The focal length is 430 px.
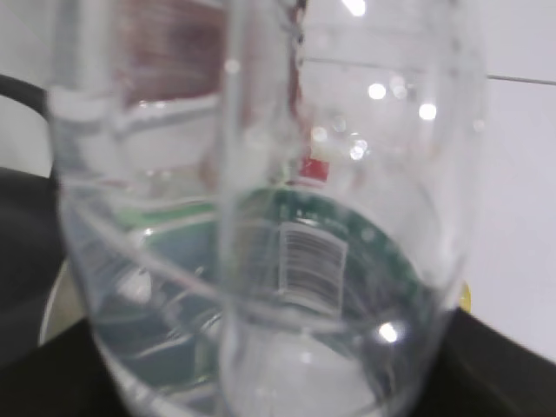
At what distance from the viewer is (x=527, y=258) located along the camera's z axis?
319 millimetres

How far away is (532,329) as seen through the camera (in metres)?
0.318

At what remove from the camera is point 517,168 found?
1.063 feet

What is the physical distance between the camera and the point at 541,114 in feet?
1.058

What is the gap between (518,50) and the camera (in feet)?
1.075

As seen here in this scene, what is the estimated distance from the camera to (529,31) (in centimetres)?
32.7

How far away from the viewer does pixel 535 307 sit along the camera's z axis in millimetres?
317

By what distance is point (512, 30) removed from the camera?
0.328m

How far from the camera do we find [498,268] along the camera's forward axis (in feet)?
1.057
